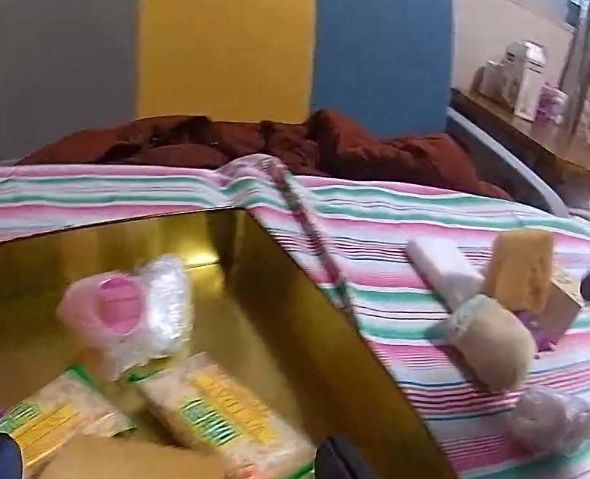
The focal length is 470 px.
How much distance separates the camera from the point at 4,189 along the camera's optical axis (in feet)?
1.390

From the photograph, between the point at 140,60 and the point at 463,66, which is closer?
the point at 140,60

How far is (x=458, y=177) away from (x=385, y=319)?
35.6 centimetres

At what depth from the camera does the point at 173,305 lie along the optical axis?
0.283 metres

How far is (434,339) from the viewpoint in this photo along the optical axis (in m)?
0.359

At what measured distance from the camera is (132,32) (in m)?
0.889

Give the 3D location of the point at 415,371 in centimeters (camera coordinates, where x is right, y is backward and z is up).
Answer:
(8.9, -31.9, -9.0)

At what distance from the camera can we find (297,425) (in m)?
0.258

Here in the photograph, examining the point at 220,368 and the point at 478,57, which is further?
the point at 478,57

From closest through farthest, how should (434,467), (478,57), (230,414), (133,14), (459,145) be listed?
(434,467)
(230,414)
(133,14)
(459,145)
(478,57)

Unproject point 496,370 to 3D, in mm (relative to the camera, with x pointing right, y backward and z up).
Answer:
(152, -312, -87)

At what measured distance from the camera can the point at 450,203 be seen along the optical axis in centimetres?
59.4

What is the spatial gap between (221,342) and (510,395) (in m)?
0.228

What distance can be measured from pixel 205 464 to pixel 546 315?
37.9 centimetres

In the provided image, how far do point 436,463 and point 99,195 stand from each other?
1.268 feet

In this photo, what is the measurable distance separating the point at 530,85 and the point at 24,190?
1.357 meters

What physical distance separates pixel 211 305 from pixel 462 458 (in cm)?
20.6

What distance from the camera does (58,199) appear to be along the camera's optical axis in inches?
16.57

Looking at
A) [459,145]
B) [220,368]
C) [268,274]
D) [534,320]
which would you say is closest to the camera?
[220,368]

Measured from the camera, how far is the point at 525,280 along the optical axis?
0.367 m

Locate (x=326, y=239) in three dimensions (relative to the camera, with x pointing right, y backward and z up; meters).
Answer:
(0.029, -0.436, 0.001)

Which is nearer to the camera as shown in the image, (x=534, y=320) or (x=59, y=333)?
(x=59, y=333)

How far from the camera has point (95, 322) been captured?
224 millimetres
